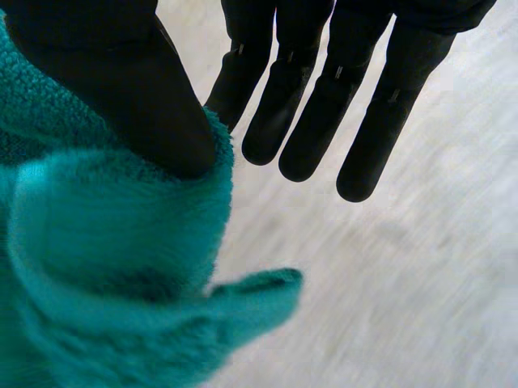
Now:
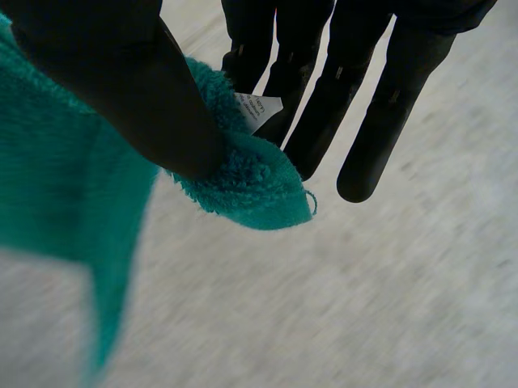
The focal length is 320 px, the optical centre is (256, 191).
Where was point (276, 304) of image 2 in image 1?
[452, 344]
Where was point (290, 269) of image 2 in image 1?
[459, 300]
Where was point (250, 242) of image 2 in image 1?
[404, 269]
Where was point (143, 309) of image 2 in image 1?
[295, 354]
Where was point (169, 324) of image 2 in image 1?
[327, 372]
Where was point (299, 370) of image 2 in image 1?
out of view
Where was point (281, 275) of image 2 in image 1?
[449, 307]
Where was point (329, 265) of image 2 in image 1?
[508, 293]
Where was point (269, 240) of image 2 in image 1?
[425, 266]
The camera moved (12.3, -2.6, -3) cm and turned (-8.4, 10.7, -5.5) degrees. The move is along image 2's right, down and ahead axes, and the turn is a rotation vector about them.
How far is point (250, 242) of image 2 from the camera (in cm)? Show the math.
Match in image 1: (404, 269)
Lens distortion: small
Without the rotation = (404, 269) rotated by (8.4, -10.7, 5.5) degrees = (329, 227)
Shift in x = 329 - 250 = 79 px
Pixels from centre = 329 - 256 = 73 px
Depth = (focal length × move right - pixels from centre × move ahead) / shift = (320 × 12.3 - 73 × (-3)) / 79 = (3936 - (-219)) / 79 = 4155 / 79 = 52.6 cm
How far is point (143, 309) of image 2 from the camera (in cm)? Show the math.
Match in image 1: (295, 354)
Lens distortion: small
Without the rotation = (295, 354) rotated by (8.4, -10.7, 5.5) degrees = (222, 298)
Shift in x = 222 - 143 = 79 px
Pixels from centre = 222 - 256 = -34 px
Depth = (focal length × move right - pixels from centre × move ahead) / shift = (320 × 12.3 - (-34) × (-3)) / 79 = (3936 - 102) / 79 = 3834 / 79 = 48.5 cm
